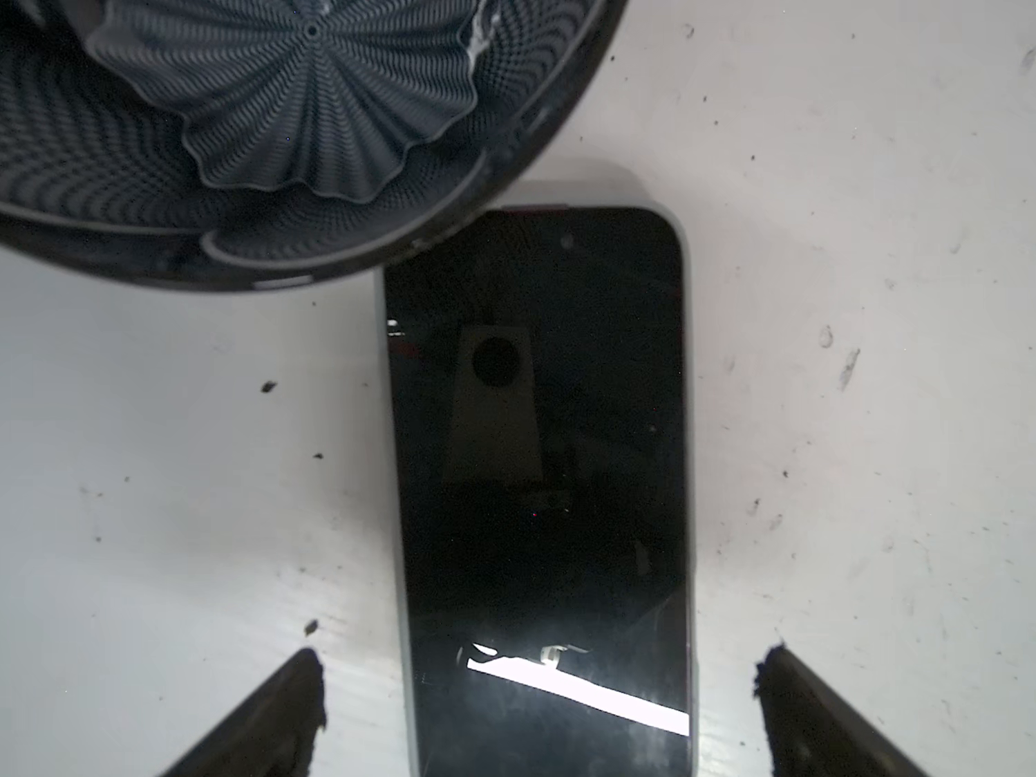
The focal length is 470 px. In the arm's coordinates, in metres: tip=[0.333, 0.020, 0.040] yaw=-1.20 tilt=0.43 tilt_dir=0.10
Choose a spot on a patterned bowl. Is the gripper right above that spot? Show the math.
Patterned bowl: at (238, 144)
Where the gripper would land: (524, 621)
Offset right in the picture ≈ -0.057 m
Offset up in the picture ≈ 0.098 m
Picture right, in the arm's axes = (cos(yaw), sin(yaw)) = (cos(-1.20), sin(-1.20)) = (0.362, -0.932)
Picture up, in the arm's axes = (-sin(yaw), cos(yaw)) = (0.932, 0.362)
Move = offset right · picture right + offset up · picture up = -0.057 · (0.362, -0.932) + 0.098 · (0.932, 0.362) = (0.071, 0.089) m
New position = tip + move = (0.333, 0.020) + (0.071, 0.089) = (0.404, 0.109) m
Distance to move = √(0.071² + 0.089²) = 0.114 m
Lined up (within 0.02 m)? 0.114 ≥ 0.02, so no
